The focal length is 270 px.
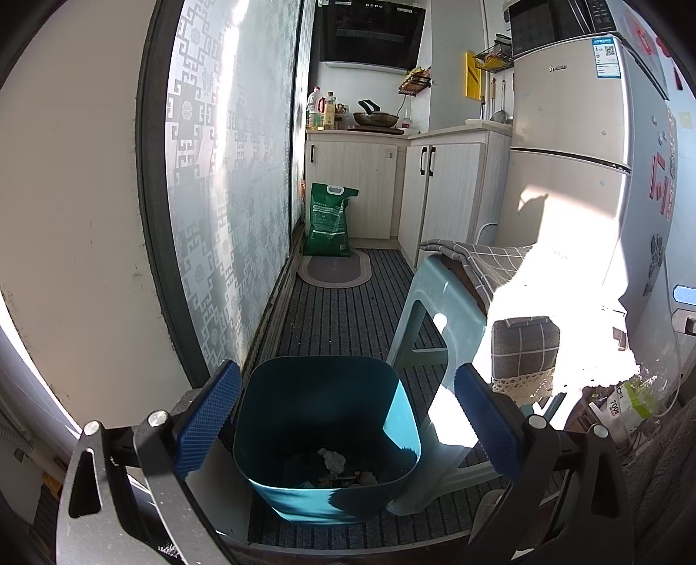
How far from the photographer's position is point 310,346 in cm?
85.2

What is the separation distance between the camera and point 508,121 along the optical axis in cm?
105.4

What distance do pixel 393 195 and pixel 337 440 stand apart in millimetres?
1385

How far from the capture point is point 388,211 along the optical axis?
5.176 ft

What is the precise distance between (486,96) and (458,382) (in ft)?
5.91

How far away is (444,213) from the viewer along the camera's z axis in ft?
3.02

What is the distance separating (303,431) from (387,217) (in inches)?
54.19

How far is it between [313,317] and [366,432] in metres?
0.58

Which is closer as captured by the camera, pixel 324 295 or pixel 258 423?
pixel 258 423

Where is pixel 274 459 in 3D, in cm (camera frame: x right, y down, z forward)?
(-13.7, 33.1, 42.5)

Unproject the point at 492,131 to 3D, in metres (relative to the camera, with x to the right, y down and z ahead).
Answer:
(0.425, -0.452, 0.590)

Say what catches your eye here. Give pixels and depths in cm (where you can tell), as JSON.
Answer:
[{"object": "fridge", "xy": [579, 152]}, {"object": "pale plastic stool", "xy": [435, 330]}, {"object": "green sack", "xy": [329, 220], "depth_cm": 147.4}, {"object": "teal trash bin", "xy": [326, 435], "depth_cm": 49.2}, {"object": "patterned sliding door", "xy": [226, 196], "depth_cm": 43.1}]

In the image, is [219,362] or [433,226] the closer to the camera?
[219,362]

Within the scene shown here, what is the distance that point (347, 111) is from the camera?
5.227 ft

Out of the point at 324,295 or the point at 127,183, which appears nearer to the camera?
the point at 127,183

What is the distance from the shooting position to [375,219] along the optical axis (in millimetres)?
1601

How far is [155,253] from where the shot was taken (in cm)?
23.0

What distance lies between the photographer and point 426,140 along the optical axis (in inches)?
43.66
